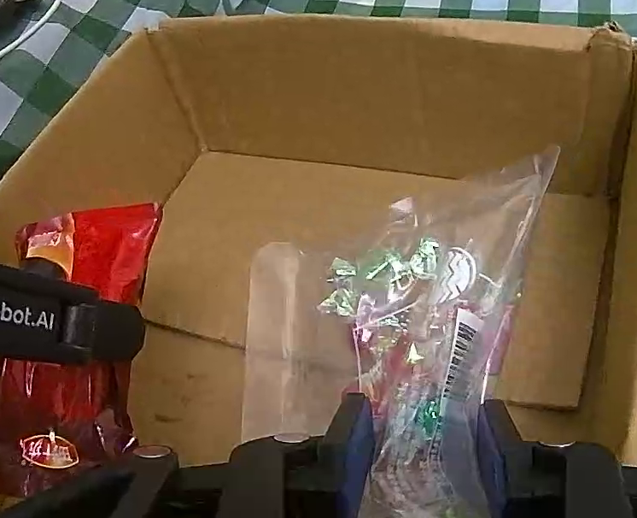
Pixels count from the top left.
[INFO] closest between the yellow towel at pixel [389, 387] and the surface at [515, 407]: not in view
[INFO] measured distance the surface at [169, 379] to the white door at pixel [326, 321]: not in frame
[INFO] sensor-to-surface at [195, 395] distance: 29.7 centimetres
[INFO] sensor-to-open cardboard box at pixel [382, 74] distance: 31.3 centimetres
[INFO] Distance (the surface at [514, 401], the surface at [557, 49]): 15.5 centimetres
